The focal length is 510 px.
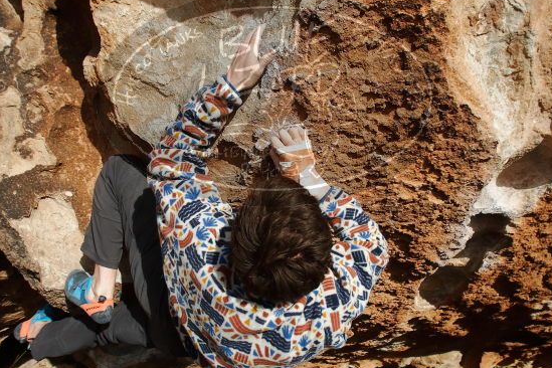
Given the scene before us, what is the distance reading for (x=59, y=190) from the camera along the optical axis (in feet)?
6.92

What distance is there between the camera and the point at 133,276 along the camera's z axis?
1.94m

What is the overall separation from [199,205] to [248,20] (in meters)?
0.61

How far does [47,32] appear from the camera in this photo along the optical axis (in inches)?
77.6

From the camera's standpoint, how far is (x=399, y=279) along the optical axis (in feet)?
7.38

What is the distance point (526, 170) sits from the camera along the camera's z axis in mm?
1931

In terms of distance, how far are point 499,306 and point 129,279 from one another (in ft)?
5.81

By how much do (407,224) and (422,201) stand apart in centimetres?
13

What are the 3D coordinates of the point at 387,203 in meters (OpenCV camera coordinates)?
(0.42, 0.07, 1.91)

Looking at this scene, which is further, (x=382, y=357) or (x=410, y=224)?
(x=382, y=357)

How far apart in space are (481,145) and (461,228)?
403 mm

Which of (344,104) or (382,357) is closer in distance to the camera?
(344,104)

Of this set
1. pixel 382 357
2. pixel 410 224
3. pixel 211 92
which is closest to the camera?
pixel 211 92

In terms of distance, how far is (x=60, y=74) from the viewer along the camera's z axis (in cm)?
202

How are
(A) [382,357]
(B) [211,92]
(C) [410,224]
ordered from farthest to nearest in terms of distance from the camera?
1. (A) [382,357]
2. (C) [410,224]
3. (B) [211,92]

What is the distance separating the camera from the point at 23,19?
194cm

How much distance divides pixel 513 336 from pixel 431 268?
3.73ft

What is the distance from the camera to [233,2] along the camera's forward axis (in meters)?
1.68

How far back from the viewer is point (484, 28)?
5.33 ft

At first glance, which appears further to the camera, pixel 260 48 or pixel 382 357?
pixel 382 357

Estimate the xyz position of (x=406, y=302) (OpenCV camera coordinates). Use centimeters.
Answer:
(61, 56, 238)

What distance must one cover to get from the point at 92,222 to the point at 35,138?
41 centimetres

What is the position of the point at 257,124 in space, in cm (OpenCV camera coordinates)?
(-6, -20, 175)
